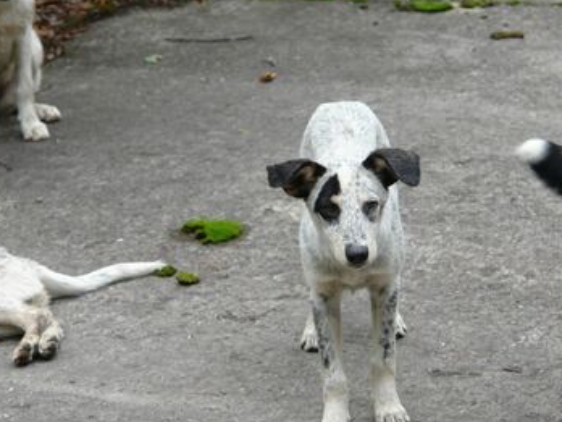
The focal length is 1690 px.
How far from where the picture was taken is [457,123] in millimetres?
8843

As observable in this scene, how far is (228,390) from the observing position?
6.37 meters

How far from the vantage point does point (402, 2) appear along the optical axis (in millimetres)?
10695

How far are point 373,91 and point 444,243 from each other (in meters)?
2.08

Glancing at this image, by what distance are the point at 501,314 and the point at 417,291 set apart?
1.40ft

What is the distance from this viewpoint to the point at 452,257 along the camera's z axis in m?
7.34

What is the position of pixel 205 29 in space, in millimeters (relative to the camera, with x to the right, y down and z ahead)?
(-471, -1135, 10602)

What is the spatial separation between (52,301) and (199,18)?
3.94 meters

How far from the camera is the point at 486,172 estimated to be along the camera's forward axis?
27.0 ft

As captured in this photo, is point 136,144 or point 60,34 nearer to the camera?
point 136,144

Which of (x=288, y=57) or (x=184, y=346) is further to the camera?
(x=288, y=57)

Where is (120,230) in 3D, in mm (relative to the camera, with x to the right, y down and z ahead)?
(-751, 90, 7908)

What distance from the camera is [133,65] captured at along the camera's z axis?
33.4 feet

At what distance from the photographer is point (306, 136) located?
21.4 ft

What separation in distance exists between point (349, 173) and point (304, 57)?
430cm

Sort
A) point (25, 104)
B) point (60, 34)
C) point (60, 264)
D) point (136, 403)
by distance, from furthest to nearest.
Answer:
point (60, 34), point (25, 104), point (60, 264), point (136, 403)

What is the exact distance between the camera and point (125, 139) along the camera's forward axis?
9001mm

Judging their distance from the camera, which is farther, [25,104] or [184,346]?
[25,104]

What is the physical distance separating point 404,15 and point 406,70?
951 mm

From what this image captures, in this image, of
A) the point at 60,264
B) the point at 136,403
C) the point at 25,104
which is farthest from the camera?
the point at 25,104

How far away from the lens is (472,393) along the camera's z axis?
20.3 ft

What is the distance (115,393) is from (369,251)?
50.8 inches

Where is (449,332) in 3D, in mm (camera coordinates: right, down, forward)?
(669, 480, 6701)
